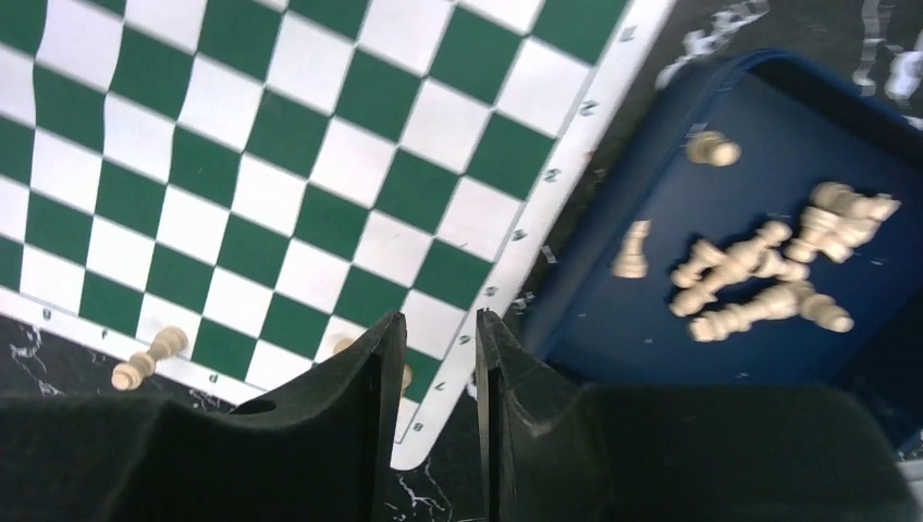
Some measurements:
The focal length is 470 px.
Please say if the dark blue tray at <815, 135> is on the left or right of the tool. Answer in JSON. Answer: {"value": "right"}
How far forward along the gripper's pointing direction does the small round-headed tan pawn at <130, 372> sit relative to the gripper's fingertips? Report lengths in inches. Answer in JSON. Answer: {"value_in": 1.6}
Relative to the hand, does the small round-headed tan pawn at <130, 372> fall on the left or right? Answer in JSON. Answer: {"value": "left"}
sideways move needed to align with the board at <293, 165>? Report lengths in inches. Answer in JSON. Count right as positive. Answer: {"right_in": -3.2}
